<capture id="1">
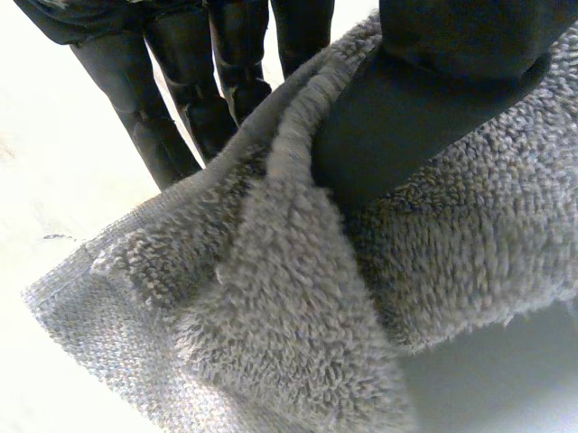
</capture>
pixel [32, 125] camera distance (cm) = 50.6
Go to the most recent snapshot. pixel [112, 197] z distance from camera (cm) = 54.1
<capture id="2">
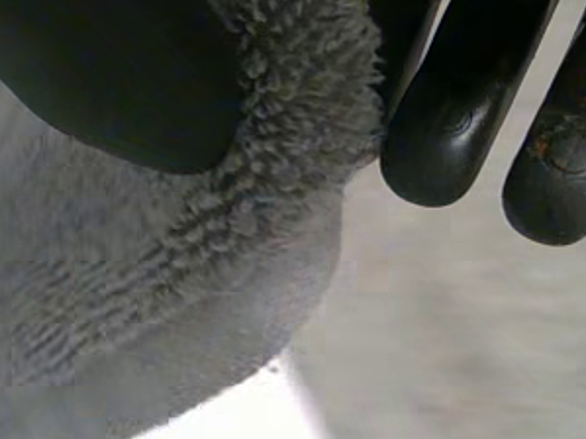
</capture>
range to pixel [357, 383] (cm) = 70.6
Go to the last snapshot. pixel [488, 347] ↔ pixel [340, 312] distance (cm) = 13.7
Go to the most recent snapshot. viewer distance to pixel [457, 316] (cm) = 66.4
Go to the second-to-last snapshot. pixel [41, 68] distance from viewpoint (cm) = 51.3
